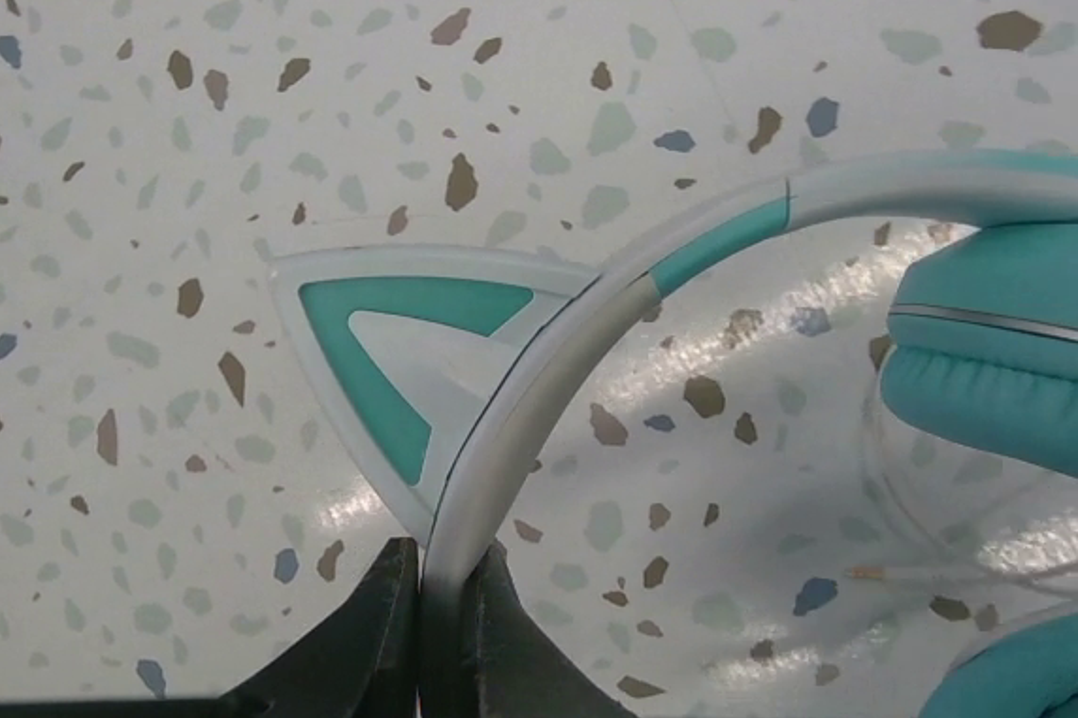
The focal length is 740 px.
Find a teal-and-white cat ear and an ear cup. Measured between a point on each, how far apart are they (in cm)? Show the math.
Teal-and-white cat ear: pixel (409, 334), depth ≈ 11.7 cm
Ear cup: pixel (975, 385), depth ≈ 11.8 cm
Offset across the image ≈ 9.2 cm
Depth offset = 11.8 - 11.7 = 0.1 cm
Distance = √(offset across the image² + depth offset²) = √(9.2² + 0.1²) = 9.2 cm
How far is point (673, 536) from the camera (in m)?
0.30
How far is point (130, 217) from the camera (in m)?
0.36
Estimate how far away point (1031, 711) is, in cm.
15.6
